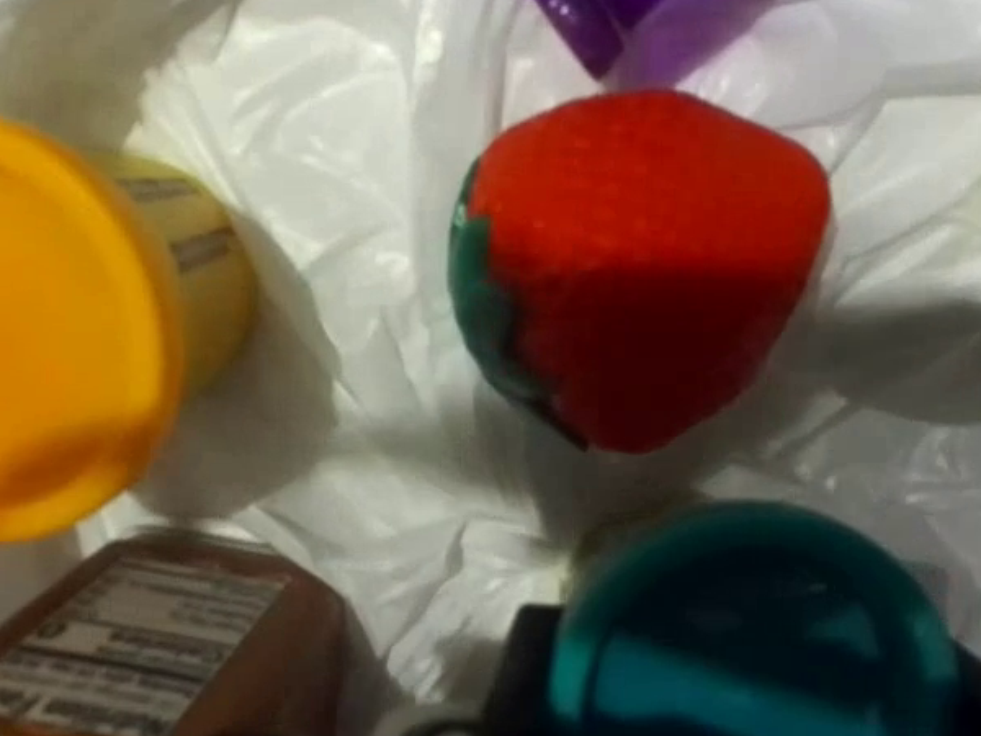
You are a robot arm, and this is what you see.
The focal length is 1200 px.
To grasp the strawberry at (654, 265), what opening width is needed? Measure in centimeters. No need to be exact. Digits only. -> 4
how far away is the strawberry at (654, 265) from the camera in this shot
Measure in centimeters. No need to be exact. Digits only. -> 14
